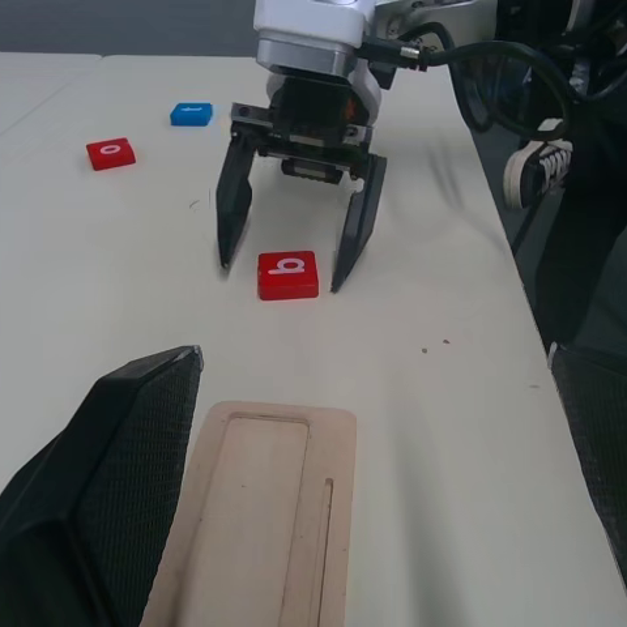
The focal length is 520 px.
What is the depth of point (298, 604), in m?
0.15
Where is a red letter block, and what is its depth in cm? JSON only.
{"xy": [288, 274], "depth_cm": 26.8}
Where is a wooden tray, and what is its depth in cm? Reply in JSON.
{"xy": [259, 541], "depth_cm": 16.8}
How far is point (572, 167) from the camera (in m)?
0.92
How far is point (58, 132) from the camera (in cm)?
43.2
